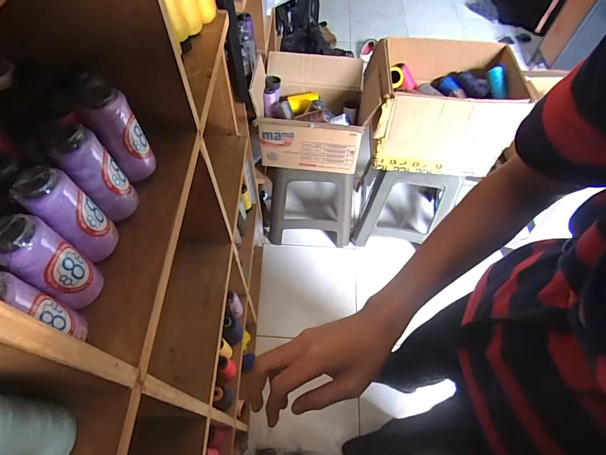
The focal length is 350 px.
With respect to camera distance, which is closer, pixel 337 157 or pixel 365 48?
pixel 337 157

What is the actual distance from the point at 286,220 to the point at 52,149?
3.513 feet

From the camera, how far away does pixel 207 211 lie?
29.52 inches

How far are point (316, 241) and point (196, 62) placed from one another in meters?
1.011

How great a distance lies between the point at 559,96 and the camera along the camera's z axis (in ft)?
0.922

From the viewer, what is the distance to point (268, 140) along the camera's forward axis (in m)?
1.054

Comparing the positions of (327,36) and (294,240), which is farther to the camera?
(327,36)

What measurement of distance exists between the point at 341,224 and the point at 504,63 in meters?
0.745

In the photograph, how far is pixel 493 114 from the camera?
0.943 meters

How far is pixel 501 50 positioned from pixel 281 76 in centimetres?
66.0

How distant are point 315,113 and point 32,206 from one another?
0.803 m

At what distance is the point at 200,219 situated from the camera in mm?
745

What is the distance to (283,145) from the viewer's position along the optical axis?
1068 mm

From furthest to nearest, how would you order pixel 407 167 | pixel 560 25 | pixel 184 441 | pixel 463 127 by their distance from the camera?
pixel 560 25, pixel 407 167, pixel 463 127, pixel 184 441

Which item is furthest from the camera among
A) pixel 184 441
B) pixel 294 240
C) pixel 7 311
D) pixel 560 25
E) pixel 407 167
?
pixel 560 25

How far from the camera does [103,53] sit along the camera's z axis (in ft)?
1.315

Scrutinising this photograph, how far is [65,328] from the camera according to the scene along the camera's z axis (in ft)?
1.000

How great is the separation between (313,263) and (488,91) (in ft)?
2.969

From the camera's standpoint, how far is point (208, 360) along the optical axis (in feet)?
2.063

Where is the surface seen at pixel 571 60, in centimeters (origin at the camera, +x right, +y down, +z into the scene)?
(142.2, -88.3, 188.1)

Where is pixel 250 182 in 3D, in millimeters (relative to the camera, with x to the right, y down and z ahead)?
(-176, -152, 1195)

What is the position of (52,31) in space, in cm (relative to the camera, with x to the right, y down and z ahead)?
(-26.2, -20.5, 37.0)

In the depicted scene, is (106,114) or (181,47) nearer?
(106,114)
